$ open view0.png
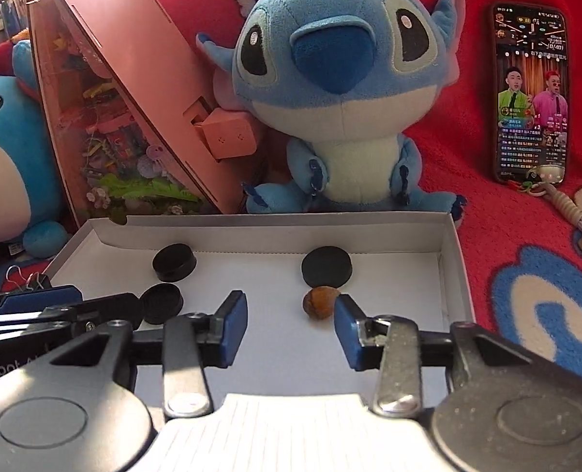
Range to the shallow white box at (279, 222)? 0.245 meters
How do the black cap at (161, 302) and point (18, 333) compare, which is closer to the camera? point (18, 333)
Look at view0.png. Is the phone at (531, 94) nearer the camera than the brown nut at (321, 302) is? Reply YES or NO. NO
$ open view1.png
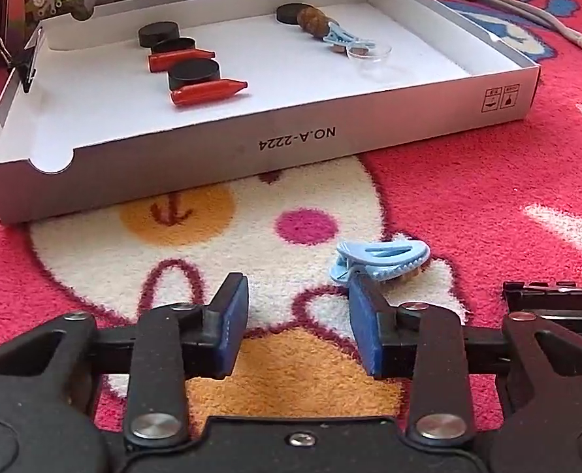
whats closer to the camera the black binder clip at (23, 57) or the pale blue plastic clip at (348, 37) the black binder clip
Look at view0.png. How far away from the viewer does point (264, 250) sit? 0.261 meters
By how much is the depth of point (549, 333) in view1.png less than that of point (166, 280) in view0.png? 0.165 meters
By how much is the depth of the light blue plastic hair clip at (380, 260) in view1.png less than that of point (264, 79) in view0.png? 0.028 meters
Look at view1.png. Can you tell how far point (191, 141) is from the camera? 0.204 meters
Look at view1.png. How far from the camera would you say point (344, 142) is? 0.231 meters
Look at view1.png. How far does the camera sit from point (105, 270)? 0.189 meters
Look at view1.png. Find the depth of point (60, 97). 0.288 meters
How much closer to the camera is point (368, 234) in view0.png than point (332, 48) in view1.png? 0.102 meters
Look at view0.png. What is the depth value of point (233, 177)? 0.285 meters
